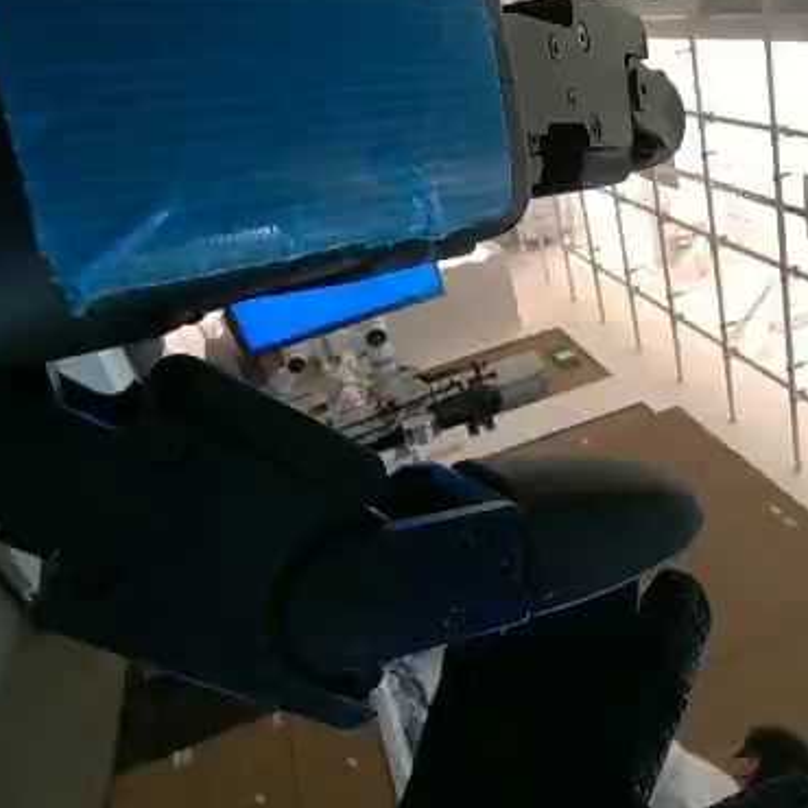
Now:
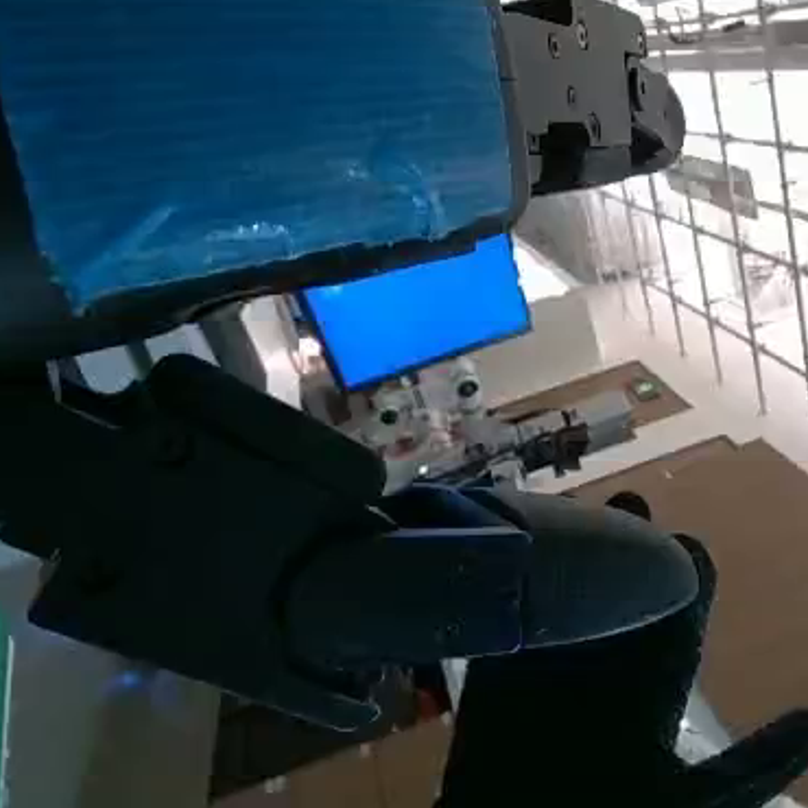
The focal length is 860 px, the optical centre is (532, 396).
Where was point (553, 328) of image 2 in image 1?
[470, 293]
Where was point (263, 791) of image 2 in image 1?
[170, 764]
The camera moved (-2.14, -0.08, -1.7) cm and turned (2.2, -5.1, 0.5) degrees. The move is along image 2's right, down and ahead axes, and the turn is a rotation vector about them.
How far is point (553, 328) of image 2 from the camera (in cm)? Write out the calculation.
Match in image 1: (470, 293)
Lens distortion: small
With the camera's turn undone = (470, 293) rotated by (-2.2, 5.1, -0.5) degrees = (546, 327)
Shift in x = 546 - 553 = -7 px, too small to triangulate
Depth by eye: about 479.5 cm
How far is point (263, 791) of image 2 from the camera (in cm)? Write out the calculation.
Match in image 1: (170, 764)
Lens distortion: small
With the camera's turn undone = (170, 764) rotated by (-2.2, 5.1, -0.5) degrees = (255, 794)
Shift in x = 255 - 263 = -8 px, too small to triangulate
Depth by eye: about 242.6 cm
